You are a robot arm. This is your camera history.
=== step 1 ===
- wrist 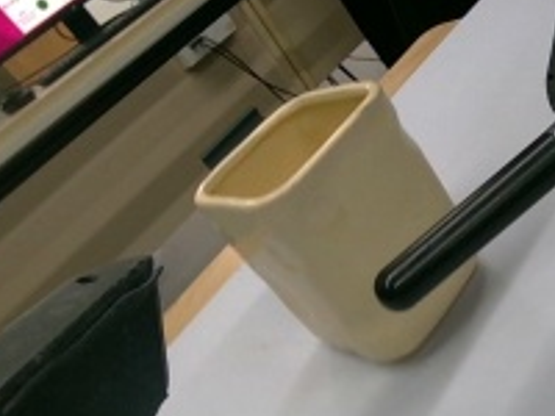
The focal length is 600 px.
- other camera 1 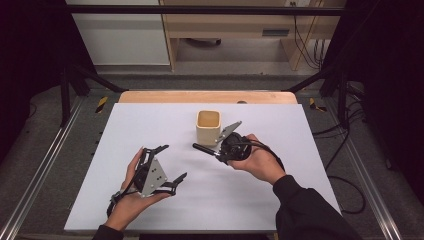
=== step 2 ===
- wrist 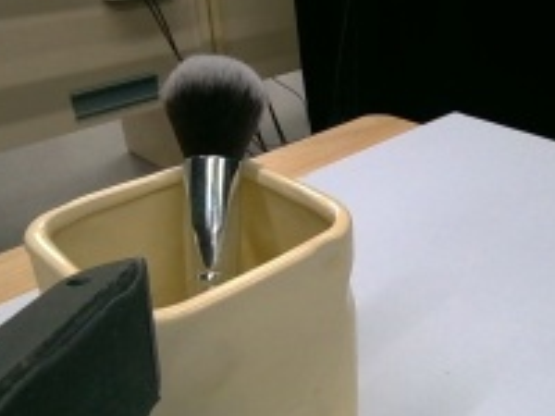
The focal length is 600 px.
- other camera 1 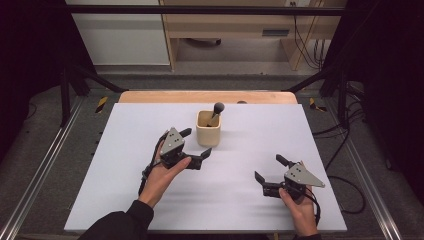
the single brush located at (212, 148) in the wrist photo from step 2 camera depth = 21.5 cm
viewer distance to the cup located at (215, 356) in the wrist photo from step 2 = 16.1 cm
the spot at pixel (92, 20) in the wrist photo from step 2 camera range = 139.9 cm
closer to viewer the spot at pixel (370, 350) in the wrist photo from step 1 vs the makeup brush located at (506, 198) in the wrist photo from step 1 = the makeup brush located at (506, 198) in the wrist photo from step 1
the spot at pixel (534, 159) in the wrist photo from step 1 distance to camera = 18.7 cm
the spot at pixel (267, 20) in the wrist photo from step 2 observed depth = 166.5 cm
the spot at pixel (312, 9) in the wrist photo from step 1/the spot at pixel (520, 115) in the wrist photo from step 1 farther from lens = the spot at pixel (312, 9) in the wrist photo from step 1
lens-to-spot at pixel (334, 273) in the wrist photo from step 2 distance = 18.1 cm
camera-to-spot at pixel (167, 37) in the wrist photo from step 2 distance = 147.4 cm
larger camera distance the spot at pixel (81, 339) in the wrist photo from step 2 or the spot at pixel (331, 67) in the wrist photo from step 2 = the spot at pixel (331, 67) in the wrist photo from step 2
